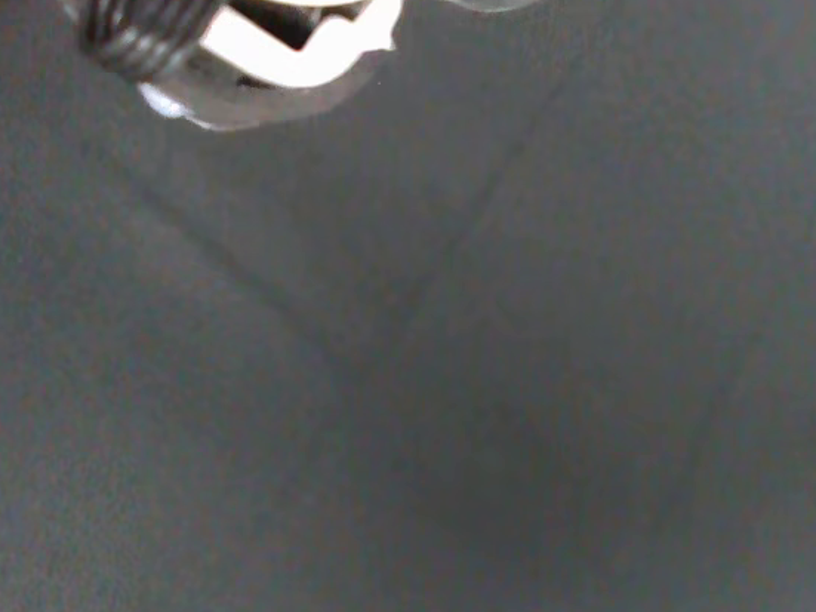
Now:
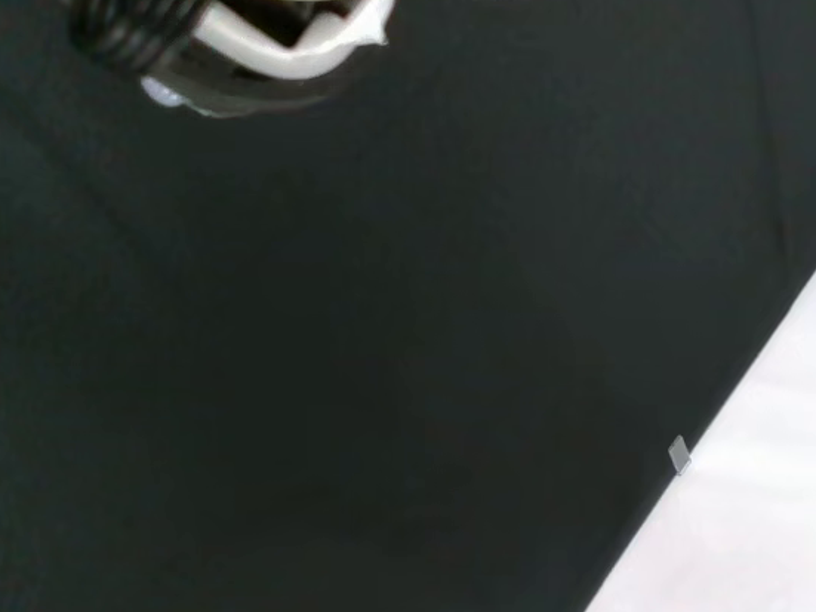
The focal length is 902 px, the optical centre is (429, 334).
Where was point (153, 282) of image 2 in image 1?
[297, 348]
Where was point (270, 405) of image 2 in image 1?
[438, 461]
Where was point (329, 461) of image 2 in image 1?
[513, 516]
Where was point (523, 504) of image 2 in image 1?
[747, 546]
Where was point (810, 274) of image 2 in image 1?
out of view
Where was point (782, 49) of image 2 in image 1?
out of view
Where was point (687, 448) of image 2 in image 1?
out of view
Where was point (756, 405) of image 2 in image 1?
out of view
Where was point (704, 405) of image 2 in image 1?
out of view
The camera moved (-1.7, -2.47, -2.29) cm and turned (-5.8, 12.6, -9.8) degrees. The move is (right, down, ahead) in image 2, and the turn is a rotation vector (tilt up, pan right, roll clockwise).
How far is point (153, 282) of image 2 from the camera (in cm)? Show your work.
Same point in image 1: (297, 348)
Lens distortion: small
Without the rotation = (297, 348) rotated by (5.8, -12.6, 9.8) degrees = (91, 213)
Shift in y = 213 − 282 = -69 px
Pixels from centre = 213 − 334 = -121 px
Depth = (focal length × move down − pixels from centre × move ahead) / shift = (902 × (-2.47) − (-121) × (-2.29)) / (-69) = (-2227.94 − 277.09) / (-69) = -2505.03 / (-69) = 36.3 cm
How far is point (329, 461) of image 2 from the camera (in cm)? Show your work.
Same point in image 1: (513, 516)
Lens distortion: small
Without the rotation = (513, 516) rotated by (5.8, -12.6, 9.8) degrees = (291, 418)
Shift in y = 418 − 461 = -43 px
Pixels from centre = 418 − 334 = 84 px
Depth = (focal length × move down − pixels from centre × move ahead) / shift = (902 × (-2.47) − 84 × (-2.29)) / (-43) = (-2227.94 − (-192.36)) / (-43) = -2035.58 / (-43) = 47.3 cm
